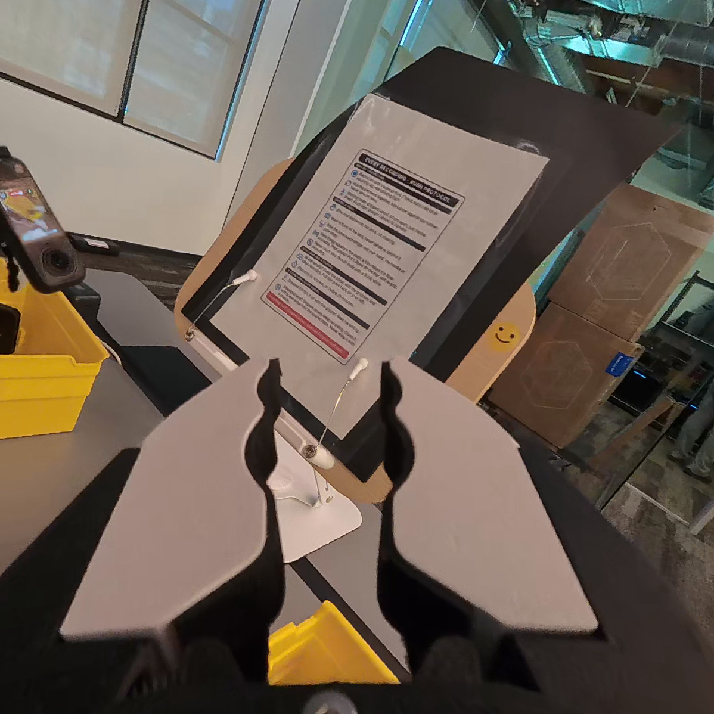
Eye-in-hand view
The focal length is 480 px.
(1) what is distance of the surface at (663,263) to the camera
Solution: 2658 mm.
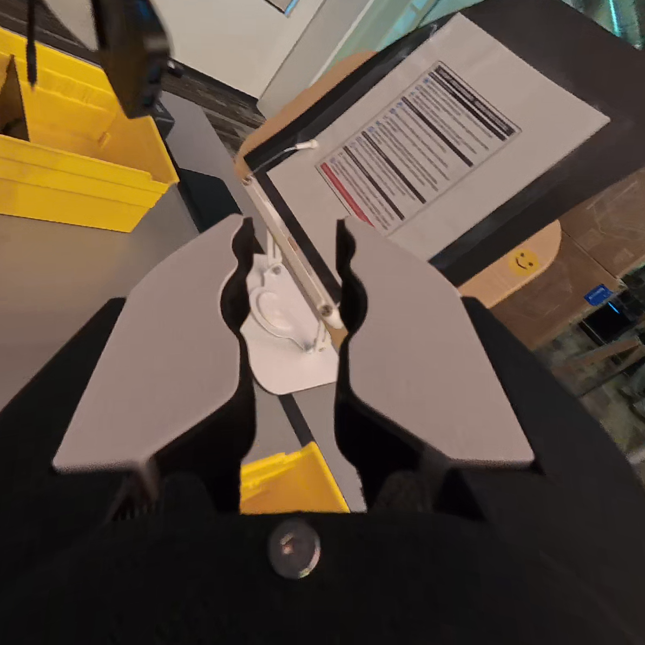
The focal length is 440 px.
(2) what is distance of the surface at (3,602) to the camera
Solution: 51 mm.
